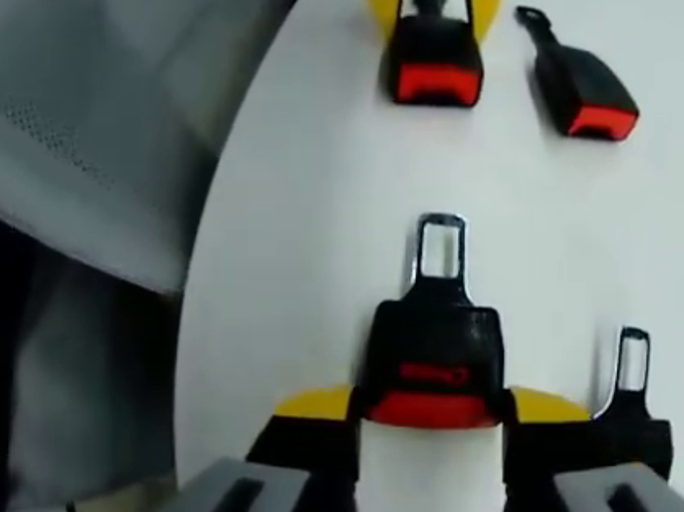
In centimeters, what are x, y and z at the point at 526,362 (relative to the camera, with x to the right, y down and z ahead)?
(7.5, 4.6, 12.6)

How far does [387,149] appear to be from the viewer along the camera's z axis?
17.2cm

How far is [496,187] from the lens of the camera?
0.156 metres

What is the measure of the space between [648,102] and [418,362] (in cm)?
26.1

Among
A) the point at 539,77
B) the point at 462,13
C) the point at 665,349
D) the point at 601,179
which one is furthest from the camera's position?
the point at 462,13

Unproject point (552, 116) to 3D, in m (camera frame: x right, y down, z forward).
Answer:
(0.123, -0.085, 0.168)

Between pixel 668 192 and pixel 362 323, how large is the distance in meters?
0.201

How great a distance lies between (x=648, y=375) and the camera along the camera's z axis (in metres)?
0.108

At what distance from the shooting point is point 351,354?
0.454 feet

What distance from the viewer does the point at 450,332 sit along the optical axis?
11.7cm

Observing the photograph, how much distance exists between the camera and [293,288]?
152mm

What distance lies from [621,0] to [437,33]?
337 mm

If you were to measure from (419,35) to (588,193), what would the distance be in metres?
0.130

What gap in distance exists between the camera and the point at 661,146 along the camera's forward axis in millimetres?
152

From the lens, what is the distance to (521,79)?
0.182m

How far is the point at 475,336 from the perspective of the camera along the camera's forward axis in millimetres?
115

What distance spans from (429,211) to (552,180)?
71 millimetres

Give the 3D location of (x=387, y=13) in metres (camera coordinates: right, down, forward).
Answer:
(0.020, -0.147, 0.173)

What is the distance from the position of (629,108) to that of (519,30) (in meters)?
0.123

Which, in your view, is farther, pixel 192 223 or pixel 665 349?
pixel 192 223

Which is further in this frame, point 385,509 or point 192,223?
point 192,223

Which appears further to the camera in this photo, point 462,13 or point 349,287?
point 462,13

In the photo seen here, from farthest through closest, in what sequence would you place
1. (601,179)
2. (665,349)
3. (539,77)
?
1. (539,77)
2. (601,179)
3. (665,349)
